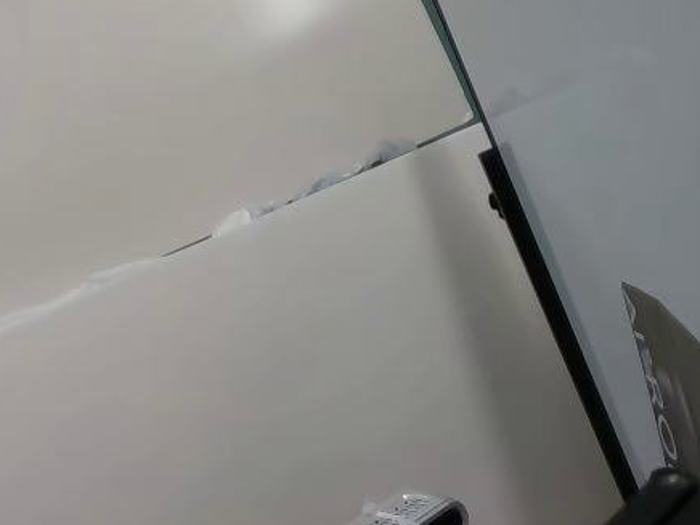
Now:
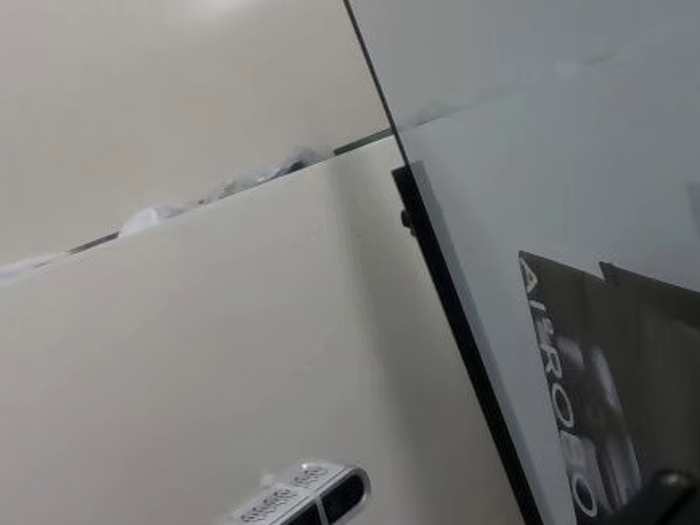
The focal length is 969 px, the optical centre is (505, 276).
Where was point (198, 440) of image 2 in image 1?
[296, 434]
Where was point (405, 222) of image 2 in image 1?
[493, 205]
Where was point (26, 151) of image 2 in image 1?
[120, 161]
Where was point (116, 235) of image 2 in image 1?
[208, 237]
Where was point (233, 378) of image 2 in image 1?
[327, 371]
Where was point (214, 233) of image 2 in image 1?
[304, 229]
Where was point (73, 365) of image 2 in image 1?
[174, 363]
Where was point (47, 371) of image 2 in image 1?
[149, 370]
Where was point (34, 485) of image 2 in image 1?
[140, 482]
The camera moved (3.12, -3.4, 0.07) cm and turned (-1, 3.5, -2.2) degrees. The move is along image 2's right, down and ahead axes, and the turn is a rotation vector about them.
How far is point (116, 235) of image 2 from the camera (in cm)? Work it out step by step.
In image 1: (208, 237)
Lens distortion: small
Corrected for the turn = (208, 237) rotated by (1, -3.5, 2.2) degrees = (144, 206)
Parallax in y = 206 - 235 = -29 px
Pixels from centre = 206 - 276 = -70 px
Depth = (focal length · move down - pixels from centre · move ahead) / parallax = (969 · (-3.4) - (-70) · 0.07) / (-29) = (-3294.6 - (-4.9)) / (-29) = -3289.7 / (-29) = 113.4 cm
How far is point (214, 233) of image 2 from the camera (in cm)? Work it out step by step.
In image 1: (304, 229)
Lens distortion: small
Corrected for the turn = (304, 229) rotated by (1, -3.5, 2.2) degrees = (243, 202)
Parallax in y = 202 - 233 = -31 px
Pixels from centre = 202 - 276 = -74 px
Depth = (focal length · move down - pixels from centre · move ahead) / parallax = (969 · (-3.4) - (-74) · 0.07) / (-31) = (-3294.6 - (-5.18)) / (-31) = -3289.42 / (-31) = 106.1 cm
